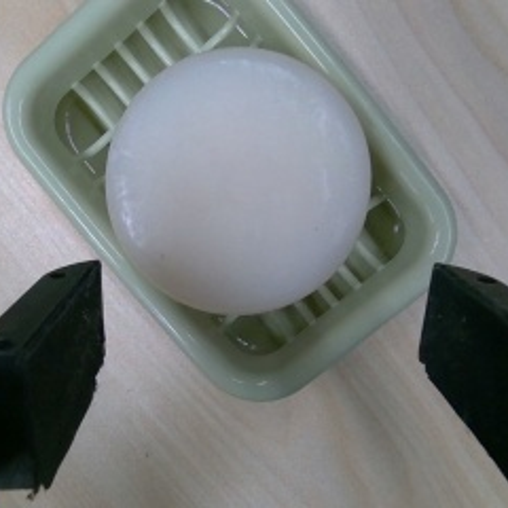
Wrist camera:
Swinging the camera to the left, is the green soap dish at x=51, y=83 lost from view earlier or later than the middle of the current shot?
later

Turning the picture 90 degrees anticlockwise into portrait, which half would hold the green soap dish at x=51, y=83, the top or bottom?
bottom

